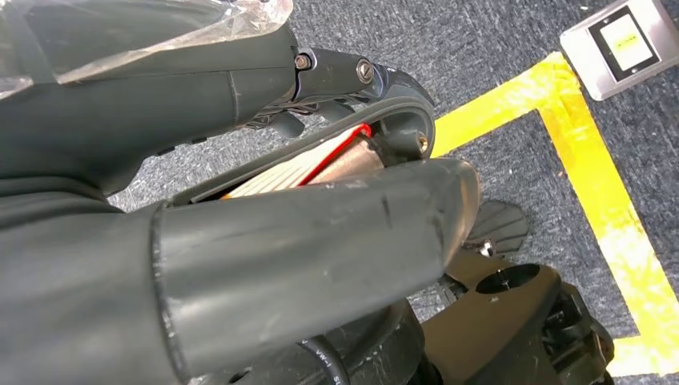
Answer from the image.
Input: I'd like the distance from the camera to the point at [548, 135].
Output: 57.9cm
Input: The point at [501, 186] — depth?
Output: 61.8cm
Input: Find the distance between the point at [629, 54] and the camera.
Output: 52.3cm
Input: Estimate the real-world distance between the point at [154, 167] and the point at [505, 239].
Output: 95.8cm
